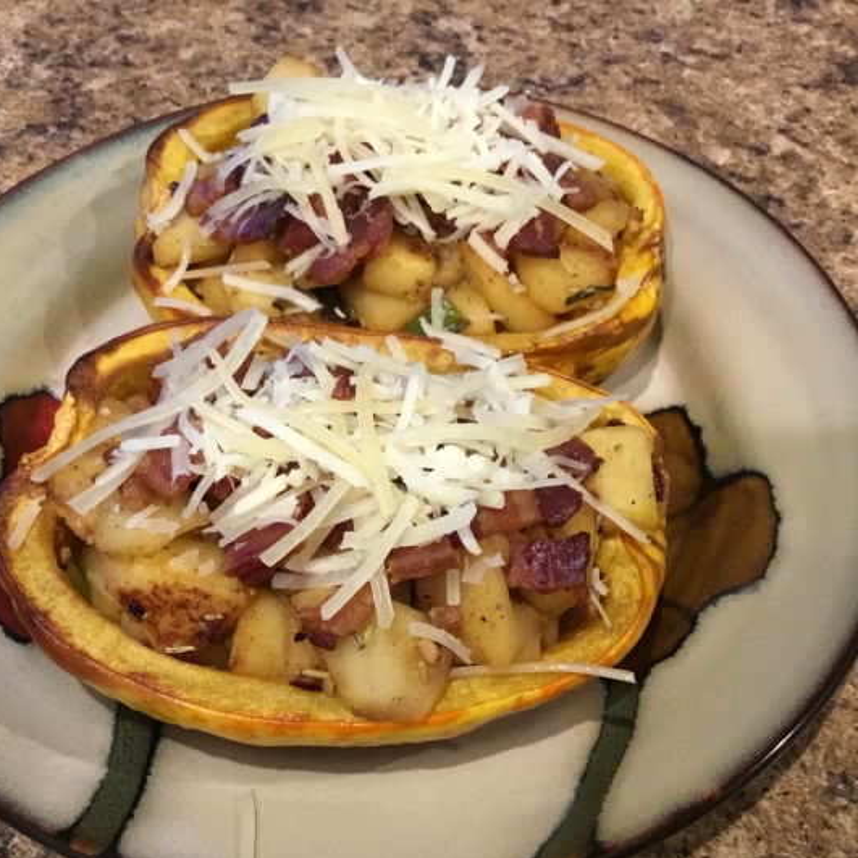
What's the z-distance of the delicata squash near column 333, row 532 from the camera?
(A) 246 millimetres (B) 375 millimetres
B

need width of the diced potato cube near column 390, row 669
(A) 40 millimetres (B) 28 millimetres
B

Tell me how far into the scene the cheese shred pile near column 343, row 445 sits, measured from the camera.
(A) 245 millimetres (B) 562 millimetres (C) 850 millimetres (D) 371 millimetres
D

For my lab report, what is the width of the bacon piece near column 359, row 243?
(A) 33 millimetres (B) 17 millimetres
B

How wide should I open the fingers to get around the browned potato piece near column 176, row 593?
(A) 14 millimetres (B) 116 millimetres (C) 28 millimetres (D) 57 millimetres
C

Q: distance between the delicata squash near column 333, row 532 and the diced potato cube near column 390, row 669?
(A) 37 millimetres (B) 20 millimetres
A

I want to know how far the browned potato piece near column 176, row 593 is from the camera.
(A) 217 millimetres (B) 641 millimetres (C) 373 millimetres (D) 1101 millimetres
C

